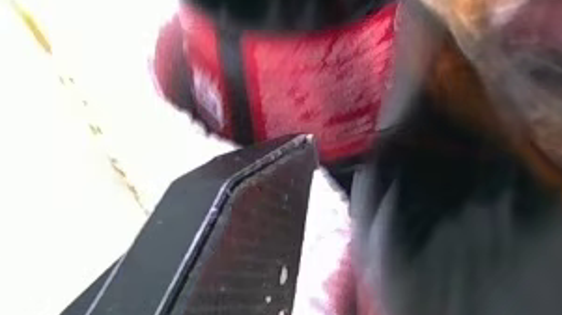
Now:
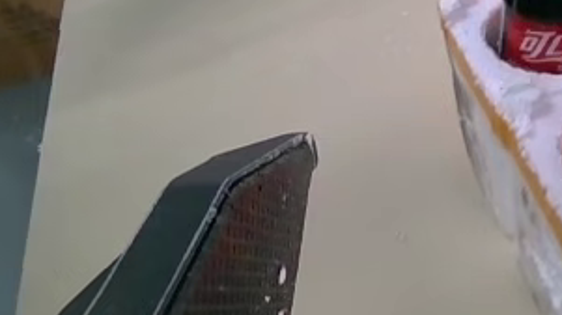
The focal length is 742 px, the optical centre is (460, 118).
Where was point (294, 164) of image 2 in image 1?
on the gripper
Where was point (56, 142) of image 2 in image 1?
out of view
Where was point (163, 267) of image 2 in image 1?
on the gripper
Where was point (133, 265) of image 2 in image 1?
on the gripper
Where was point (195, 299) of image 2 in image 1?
on the gripper
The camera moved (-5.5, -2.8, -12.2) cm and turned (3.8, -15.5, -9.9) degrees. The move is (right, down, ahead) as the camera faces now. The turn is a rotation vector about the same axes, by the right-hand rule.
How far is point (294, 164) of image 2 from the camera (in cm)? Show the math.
Match in image 1: it moves with the camera, so can't triangulate
Depth by eye: about 9.3 cm
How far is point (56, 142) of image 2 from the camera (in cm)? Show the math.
Match in image 1: out of view, so can't triangulate
Depth by eye: about 45.9 cm
